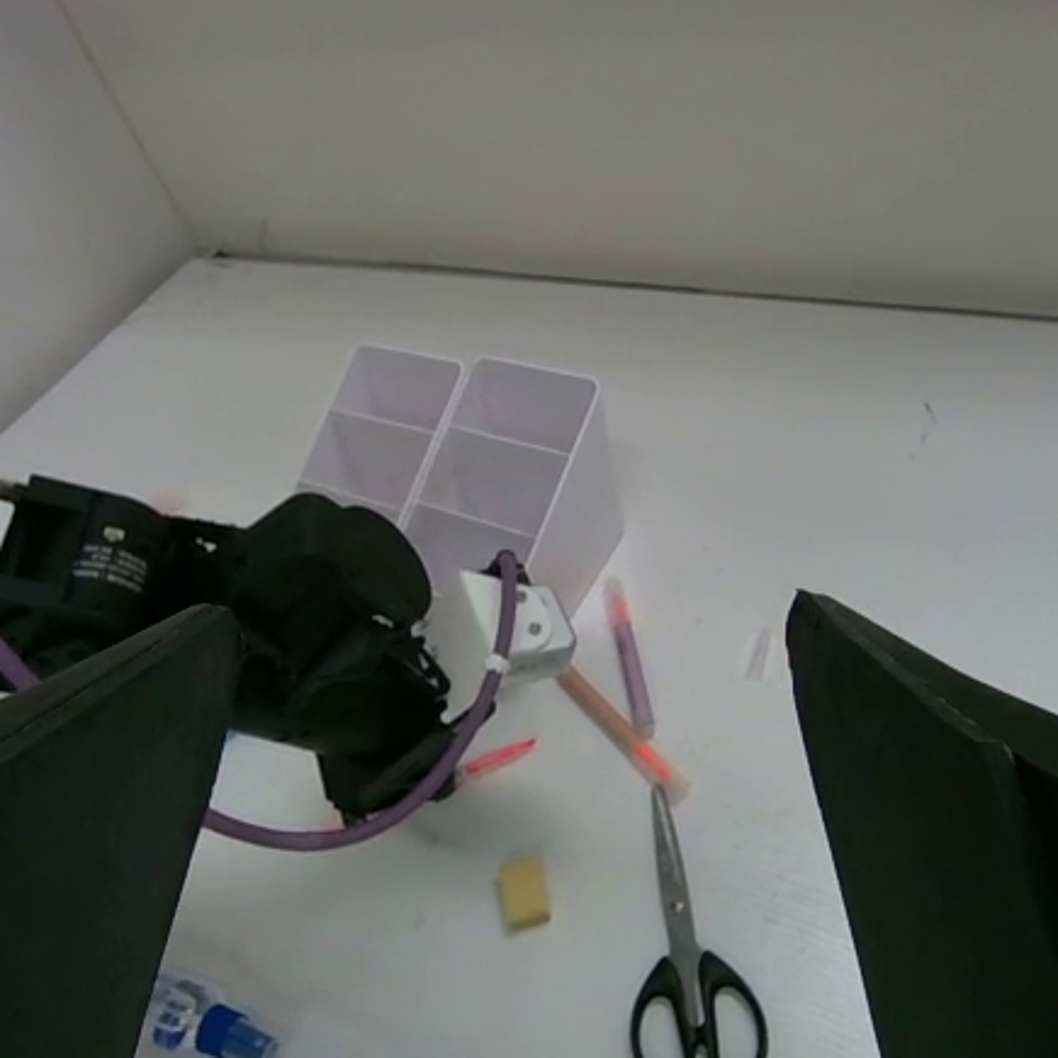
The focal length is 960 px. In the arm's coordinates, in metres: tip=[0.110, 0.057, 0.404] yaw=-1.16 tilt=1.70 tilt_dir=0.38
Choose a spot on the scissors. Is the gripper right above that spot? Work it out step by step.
Scissors: pixel (689, 976)
Spot straight below the gripper: below the picture
Offset right in the picture: about -0.001 m
Offset up in the picture: about 0.085 m
Picture right, in the arm's axes = (cos(yaw), sin(yaw)) = (cos(-1.16), sin(-1.16)) = (0.399, -0.917)
Picture up, in the arm's axes = (-sin(yaw), cos(yaw)) = (0.917, 0.399)
Move = offset right * picture right + offset up * picture up = -0.001 * (0.399, -0.917) + 0.085 * (0.917, 0.399) = (0.078, 0.035) m
Goal = tip + move = (0.110, 0.057) + (0.078, 0.035) = (0.188, 0.092) m
Length of the move = sqrt(0.078^2 + 0.035^2) = 0.085 m
Lined up (within 0.02 m)? 0.085 >= 0.02, so no
